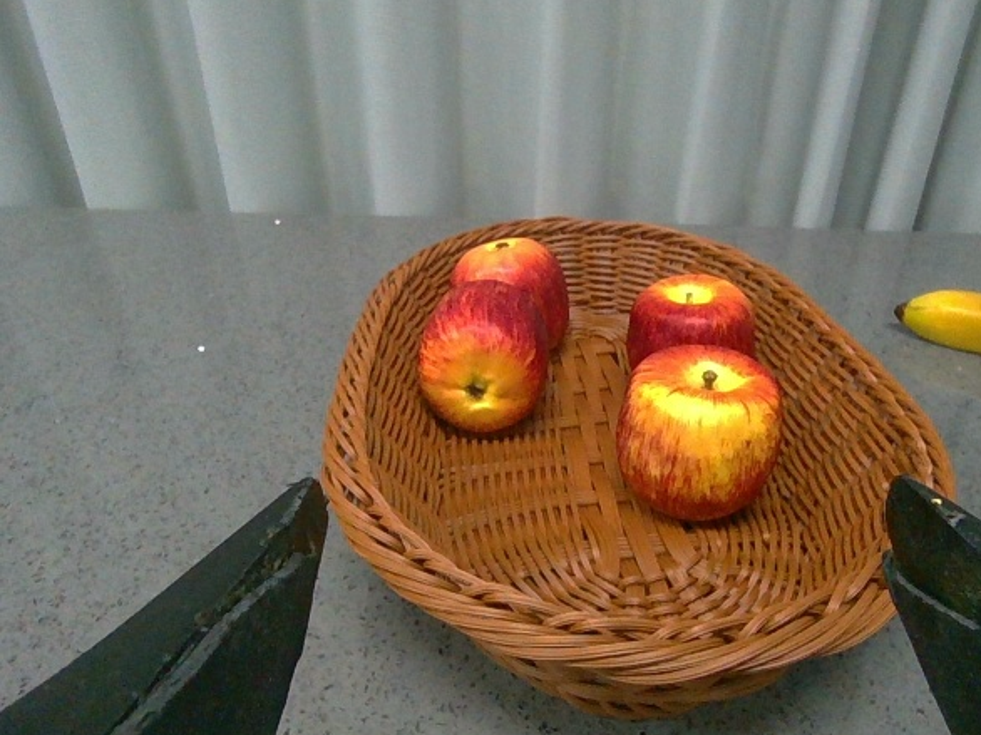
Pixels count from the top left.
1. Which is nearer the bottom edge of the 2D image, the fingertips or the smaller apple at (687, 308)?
The fingertips.
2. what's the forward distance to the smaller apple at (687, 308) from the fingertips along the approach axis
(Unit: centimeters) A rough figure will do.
22 cm.
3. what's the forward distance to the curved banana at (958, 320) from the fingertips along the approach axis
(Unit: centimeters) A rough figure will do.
32 cm.
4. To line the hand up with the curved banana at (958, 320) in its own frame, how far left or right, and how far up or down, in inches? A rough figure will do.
Right 11 in, down 5 in.
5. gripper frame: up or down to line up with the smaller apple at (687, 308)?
Down.
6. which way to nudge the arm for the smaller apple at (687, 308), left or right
Right.
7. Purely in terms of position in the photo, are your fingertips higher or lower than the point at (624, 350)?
Lower.
